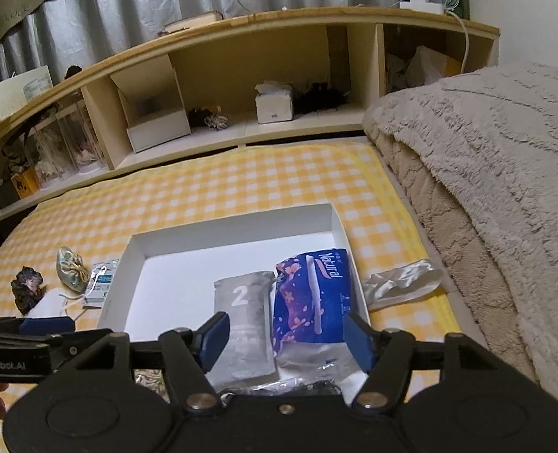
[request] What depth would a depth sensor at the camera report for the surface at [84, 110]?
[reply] Its depth is about 61.7 centimetres.
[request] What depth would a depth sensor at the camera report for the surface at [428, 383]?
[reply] Its depth is about 23.6 centimetres.
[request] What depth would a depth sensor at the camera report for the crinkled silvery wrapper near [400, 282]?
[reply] Its depth is about 33.1 centimetres.
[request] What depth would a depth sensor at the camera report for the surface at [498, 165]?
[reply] Its depth is about 26.0 centimetres.
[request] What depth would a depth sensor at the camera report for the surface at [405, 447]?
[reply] Its depth is about 3.8 centimetres.
